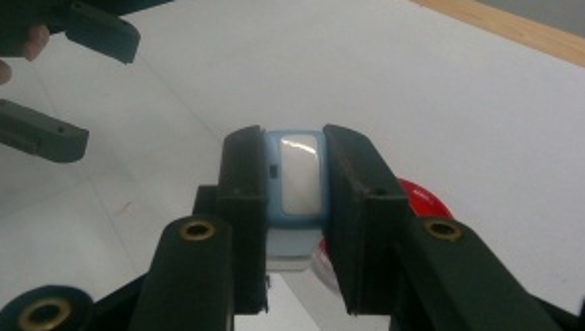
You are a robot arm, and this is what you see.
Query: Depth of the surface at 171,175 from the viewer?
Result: 28.9 cm
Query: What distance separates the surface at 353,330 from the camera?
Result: 21.4 cm
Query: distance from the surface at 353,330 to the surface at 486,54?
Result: 29.8 cm
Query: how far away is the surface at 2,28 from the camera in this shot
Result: 22.2 cm
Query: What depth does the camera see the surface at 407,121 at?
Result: 32.9 cm
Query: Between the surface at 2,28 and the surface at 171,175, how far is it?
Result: 13.3 cm
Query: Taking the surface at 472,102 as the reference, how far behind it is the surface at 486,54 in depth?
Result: 5.4 cm
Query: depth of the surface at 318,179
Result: 9.3 cm
